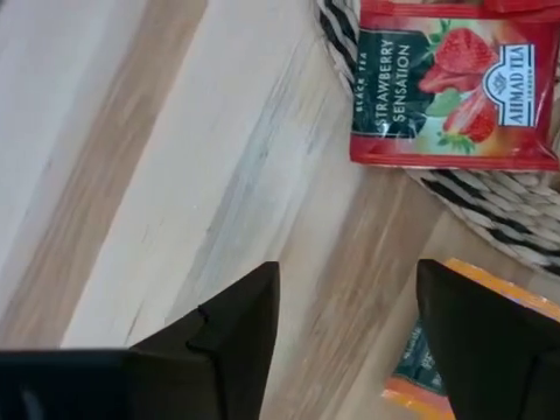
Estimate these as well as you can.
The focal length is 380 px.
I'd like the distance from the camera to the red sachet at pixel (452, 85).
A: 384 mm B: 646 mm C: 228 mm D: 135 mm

D

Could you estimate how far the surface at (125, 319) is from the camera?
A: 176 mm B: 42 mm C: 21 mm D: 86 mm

A

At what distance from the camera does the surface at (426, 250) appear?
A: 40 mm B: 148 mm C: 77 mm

B

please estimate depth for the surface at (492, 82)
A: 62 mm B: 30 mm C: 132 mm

C

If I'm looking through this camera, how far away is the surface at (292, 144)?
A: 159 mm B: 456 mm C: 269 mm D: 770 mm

A

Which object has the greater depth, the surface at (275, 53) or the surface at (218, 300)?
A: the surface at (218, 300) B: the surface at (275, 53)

B

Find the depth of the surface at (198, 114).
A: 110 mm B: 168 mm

B

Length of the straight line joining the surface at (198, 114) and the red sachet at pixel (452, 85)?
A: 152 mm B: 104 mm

B

